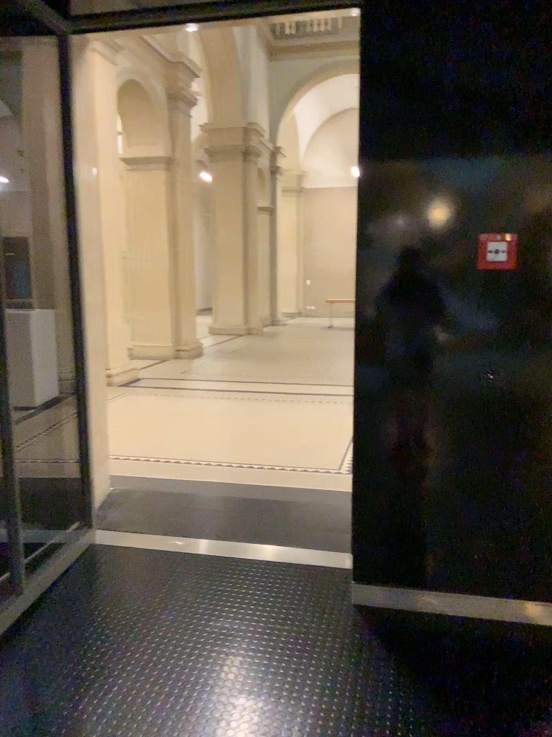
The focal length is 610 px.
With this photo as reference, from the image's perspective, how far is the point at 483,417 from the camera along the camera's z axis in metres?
2.37

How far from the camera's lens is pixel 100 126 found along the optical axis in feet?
11.7

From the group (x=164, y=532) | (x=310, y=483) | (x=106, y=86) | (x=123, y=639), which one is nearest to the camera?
(x=123, y=639)

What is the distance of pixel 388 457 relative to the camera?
8.12 ft

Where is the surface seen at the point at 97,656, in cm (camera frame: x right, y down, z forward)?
(-67, 108, 229)

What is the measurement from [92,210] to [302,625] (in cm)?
253

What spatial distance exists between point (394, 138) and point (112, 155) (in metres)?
2.05

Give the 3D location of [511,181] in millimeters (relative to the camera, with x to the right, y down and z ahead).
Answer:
(851, -670, 2217)

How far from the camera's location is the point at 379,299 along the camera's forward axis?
2379 millimetres

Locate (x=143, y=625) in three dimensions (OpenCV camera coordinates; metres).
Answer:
(-0.54, 1.04, 2.46)

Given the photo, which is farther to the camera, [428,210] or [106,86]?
[106,86]

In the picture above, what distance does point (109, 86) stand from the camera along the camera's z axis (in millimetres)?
3609

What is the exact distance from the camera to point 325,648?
2303 mm

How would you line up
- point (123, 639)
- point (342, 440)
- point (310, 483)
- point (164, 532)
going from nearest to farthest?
point (123, 639)
point (164, 532)
point (310, 483)
point (342, 440)

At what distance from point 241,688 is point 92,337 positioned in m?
2.22

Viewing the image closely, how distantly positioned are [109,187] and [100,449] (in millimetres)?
1591

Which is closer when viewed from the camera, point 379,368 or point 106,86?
point 379,368

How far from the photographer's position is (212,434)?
4852 millimetres

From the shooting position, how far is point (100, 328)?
3.71 m

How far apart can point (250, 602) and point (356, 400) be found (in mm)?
977

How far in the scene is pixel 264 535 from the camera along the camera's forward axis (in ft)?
10.5

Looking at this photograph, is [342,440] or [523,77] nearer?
[523,77]

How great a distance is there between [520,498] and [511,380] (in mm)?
468
